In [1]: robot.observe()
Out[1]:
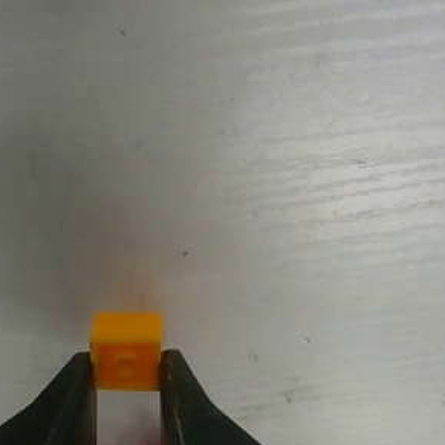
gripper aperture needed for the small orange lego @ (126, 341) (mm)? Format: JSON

{"result_mm": 16}

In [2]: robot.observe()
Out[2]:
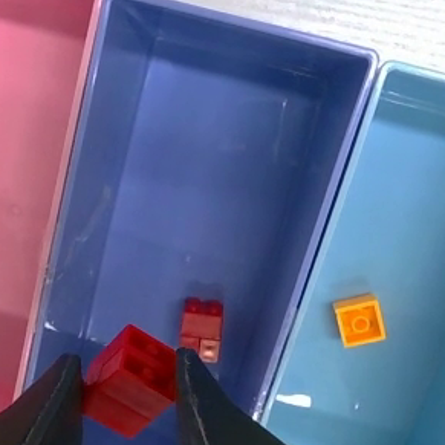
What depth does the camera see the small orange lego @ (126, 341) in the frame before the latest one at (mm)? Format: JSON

{"result_mm": 136}

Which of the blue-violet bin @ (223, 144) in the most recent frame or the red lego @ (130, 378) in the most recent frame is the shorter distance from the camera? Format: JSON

{"result": "red lego"}

